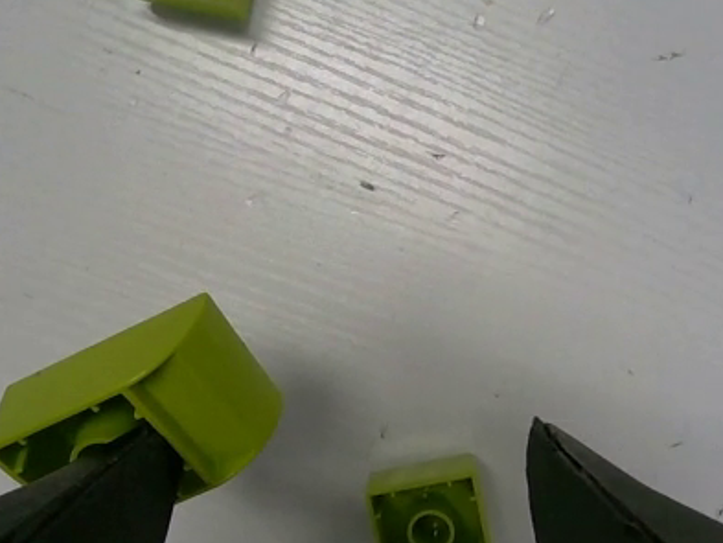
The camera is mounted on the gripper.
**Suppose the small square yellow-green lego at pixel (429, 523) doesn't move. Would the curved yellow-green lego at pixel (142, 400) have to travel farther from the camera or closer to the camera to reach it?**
Farther.

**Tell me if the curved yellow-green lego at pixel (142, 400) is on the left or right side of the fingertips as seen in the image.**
Left.

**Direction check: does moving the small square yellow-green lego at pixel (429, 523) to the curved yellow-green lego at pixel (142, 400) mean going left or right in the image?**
Left.

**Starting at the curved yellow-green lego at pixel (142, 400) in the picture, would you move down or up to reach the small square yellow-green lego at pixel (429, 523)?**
Down.

